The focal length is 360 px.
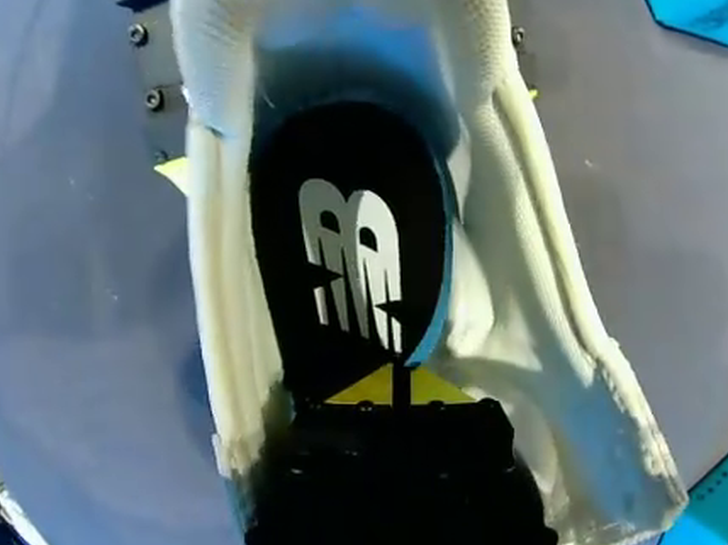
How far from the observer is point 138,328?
0.146 meters

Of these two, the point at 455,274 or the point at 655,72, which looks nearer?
the point at 455,274

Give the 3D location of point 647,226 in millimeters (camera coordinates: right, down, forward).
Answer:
(153, -21, 148)

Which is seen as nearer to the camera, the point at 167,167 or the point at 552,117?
the point at 167,167

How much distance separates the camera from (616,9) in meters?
0.130

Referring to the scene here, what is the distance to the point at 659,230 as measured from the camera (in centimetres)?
14.9

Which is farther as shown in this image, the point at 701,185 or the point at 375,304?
the point at 701,185

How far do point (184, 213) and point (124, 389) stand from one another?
0.100 metres

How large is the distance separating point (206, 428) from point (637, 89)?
293mm

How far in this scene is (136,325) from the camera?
145 millimetres

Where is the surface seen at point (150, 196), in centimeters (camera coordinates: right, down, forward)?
(-9.8, -3.1, 13.8)

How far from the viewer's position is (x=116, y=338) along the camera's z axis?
14.6 centimetres

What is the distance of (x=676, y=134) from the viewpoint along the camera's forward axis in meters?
0.141

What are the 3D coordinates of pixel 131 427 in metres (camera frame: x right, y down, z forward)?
(-0.129, 0.087, 0.152)

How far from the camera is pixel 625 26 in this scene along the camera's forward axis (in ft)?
0.431

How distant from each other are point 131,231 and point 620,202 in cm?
23.9

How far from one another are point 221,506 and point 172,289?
126mm

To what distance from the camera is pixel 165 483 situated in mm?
158

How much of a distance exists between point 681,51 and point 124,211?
0.348m

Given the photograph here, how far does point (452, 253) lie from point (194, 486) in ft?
0.608

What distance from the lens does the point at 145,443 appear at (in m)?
0.154

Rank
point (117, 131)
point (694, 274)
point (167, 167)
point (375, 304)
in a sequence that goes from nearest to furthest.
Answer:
point (167, 167)
point (375, 304)
point (117, 131)
point (694, 274)

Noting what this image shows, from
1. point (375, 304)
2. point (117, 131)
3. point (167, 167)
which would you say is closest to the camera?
point (167, 167)
